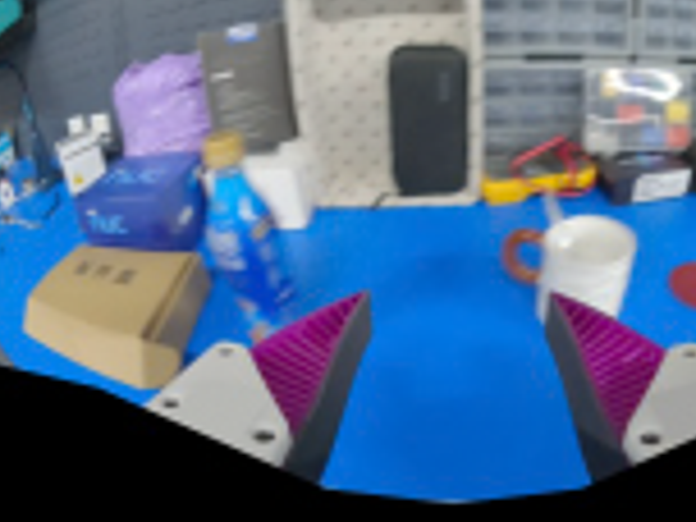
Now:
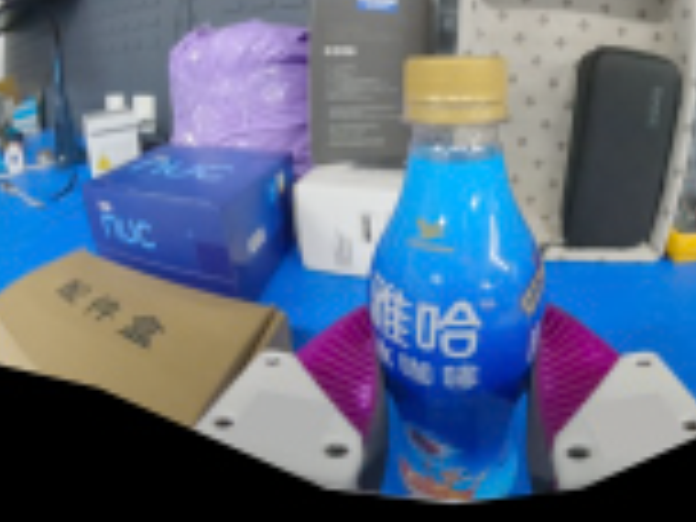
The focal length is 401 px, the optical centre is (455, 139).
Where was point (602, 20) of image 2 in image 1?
[410, 18]
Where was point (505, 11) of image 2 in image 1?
[335, 24]
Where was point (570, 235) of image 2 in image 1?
[403, 186]
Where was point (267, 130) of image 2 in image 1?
[186, 136]
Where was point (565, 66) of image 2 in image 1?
[383, 59]
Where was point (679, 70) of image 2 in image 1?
[464, 55]
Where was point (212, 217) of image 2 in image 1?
[155, 205]
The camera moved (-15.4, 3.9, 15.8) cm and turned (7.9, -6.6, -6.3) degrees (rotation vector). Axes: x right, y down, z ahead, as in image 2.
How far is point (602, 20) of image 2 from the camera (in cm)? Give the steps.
Same point in image 1: (410, 18)
Lens distortion: too large to triangulate
Depth ≈ 43.0 cm
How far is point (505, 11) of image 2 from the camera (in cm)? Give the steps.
Same point in image 1: (335, 24)
Lens distortion: too large to triangulate
Depth ≈ 43.9 cm
